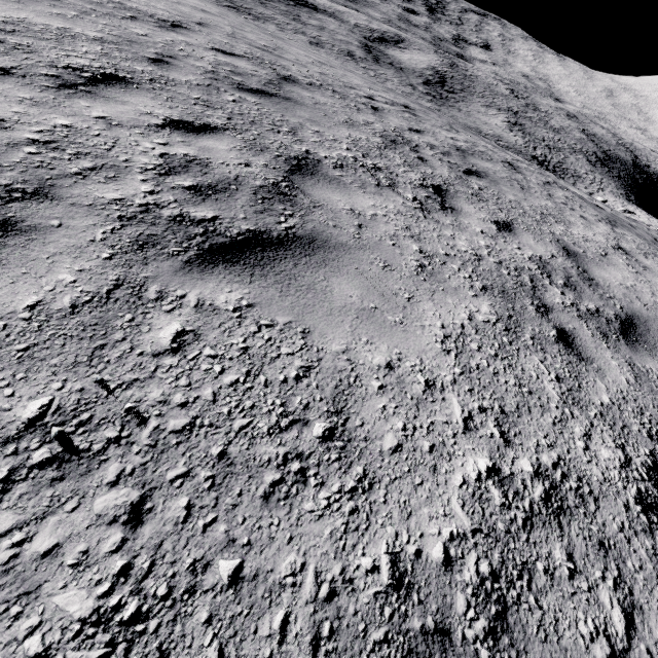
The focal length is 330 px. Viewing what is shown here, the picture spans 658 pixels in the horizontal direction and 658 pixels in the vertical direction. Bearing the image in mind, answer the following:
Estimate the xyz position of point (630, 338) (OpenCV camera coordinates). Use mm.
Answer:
(3169, 103, 3455)

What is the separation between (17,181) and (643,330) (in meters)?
5.75

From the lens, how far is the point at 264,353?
5.62 feet

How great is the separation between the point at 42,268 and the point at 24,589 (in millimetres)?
1340

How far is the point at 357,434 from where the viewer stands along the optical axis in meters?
1.58

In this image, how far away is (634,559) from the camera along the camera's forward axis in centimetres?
162

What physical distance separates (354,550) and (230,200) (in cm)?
244

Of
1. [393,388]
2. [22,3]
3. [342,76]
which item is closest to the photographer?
[393,388]

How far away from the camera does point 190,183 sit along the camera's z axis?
2561 mm

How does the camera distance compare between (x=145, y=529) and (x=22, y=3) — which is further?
(x=22, y=3)

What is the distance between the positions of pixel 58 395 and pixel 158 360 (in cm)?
37

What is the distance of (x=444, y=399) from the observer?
1937 mm

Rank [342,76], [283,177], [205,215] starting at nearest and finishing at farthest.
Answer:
[205,215]
[283,177]
[342,76]

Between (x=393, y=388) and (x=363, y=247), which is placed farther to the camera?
(x=363, y=247)

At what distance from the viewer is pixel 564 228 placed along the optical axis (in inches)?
230

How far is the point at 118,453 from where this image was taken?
1.19m

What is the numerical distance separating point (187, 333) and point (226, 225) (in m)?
1.05

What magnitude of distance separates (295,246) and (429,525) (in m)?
1.94

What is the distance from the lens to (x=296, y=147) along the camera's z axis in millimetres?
3932

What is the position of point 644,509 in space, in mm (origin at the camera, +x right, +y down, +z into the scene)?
(1796, 1028, 1875)

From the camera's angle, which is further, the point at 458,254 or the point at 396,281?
the point at 458,254

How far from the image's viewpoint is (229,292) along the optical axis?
6.30 feet

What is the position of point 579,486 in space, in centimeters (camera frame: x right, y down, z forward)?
(139, 88, 183)
